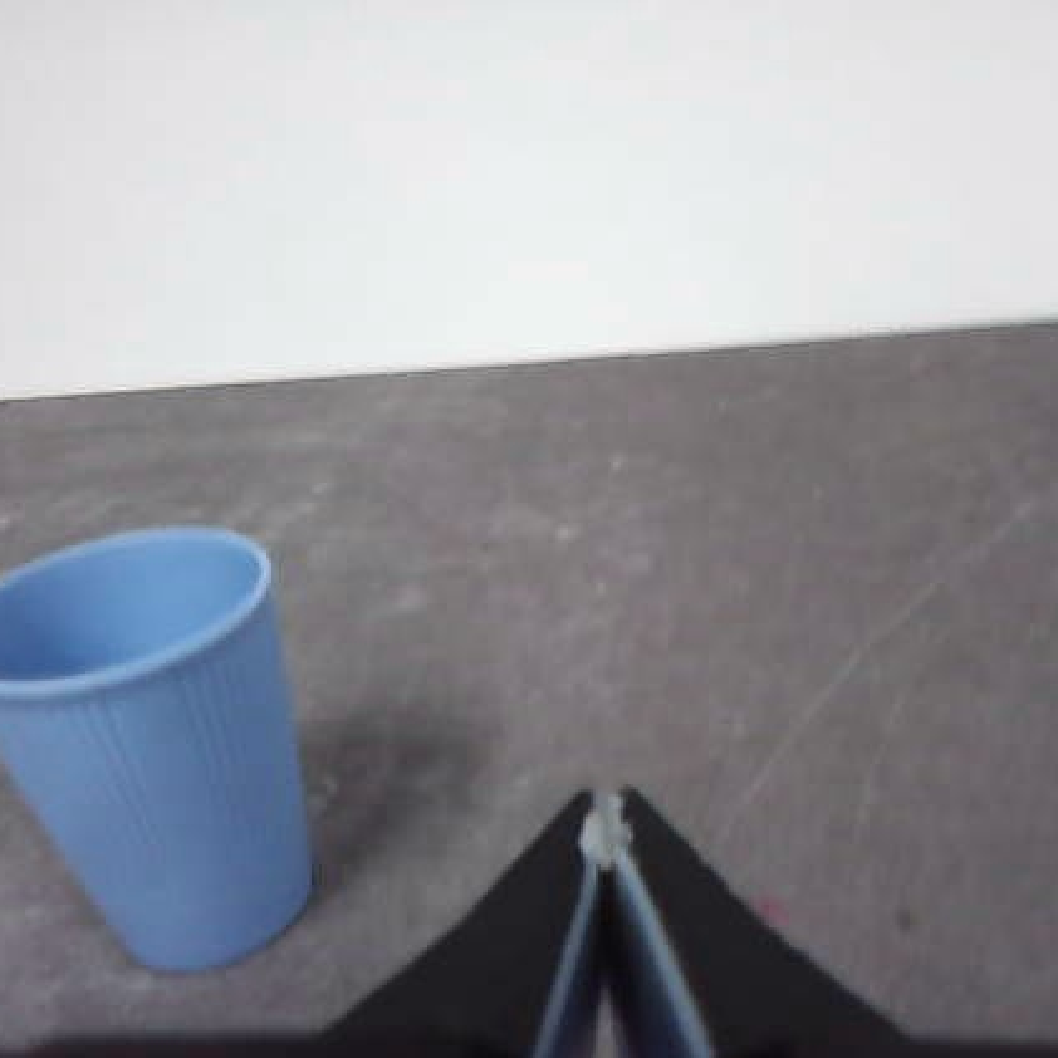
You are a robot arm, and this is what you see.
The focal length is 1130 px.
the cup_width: 7.2cm
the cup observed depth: 25.9cm
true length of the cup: 11.8cm
